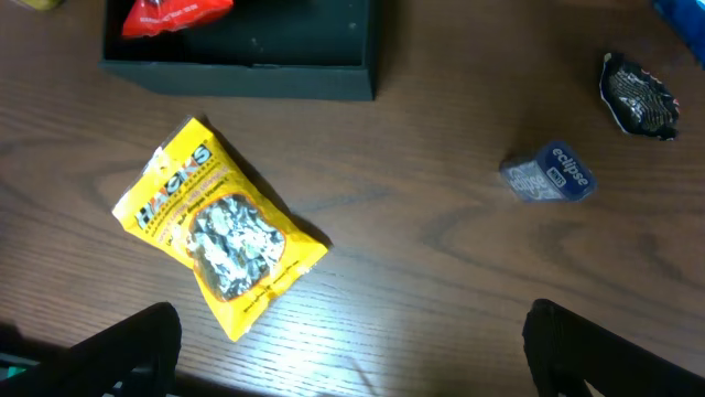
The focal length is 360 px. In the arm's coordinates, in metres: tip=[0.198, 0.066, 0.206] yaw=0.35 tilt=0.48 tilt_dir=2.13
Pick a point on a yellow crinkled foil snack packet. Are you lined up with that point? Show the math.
Yellow crinkled foil snack packet: pixel (192, 207)
Where the gripper would land: (378, 247)
Offset right in the image ≈ -0.152 m
Offset up in the image ≈ 0.034 m
Image right, in the arm's axes = (cos(yaw), sin(yaw)) = (cos(0.35), sin(0.35)) = (0.939, 0.343)
Image up, in the arm's axes = (-sin(yaw), cos(yaw)) = (-0.343, 0.939)
Move = offset right × image right + offset up × image up = -0.152 × (0.939, 0.343) + 0.034 × (-0.343, 0.939) = (-0.154, -0.020) m
Goal = tip + move = (0.198, 0.066) + (-0.154, -0.020) = (0.044, 0.046) m
Length of the move = √((-0.154)² + (-0.020)²) = 0.155 m
Lined up (within 0.02 m)? 0.155 ≥ 0.02, so no
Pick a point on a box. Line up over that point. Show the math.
Box: pixel (290, 49)
Where the gripper would land: (378, 247)
Offset right in the image ≈ -0.078 m
Offset up in the image ≈ 0.175 m
Image right, in the arm's axes = (cos(yaw), sin(yaw)) = (cos(0.35), sin(0.35)) = (0.939, 0.343)
Image up, in the arm's axes = (-sin(yaw), cos(yaw)) = (-0.343, 0.939)
Move = offset right × image right + offset up × image up = -0.078 × (0.939, 0.343) + 0.175 × (-0.343, 0.939) = (-0.133, 0.138) m
Goal = tip + move = (0.198, 0.066) + (-0.133, 0.138) = (0.065, 0.204) m
Length of the move = √((-0.133)² + 0.138²) = 0.192 m
Already lined up (within 0.02 m)? 0.192 ≥ 0.02, so no
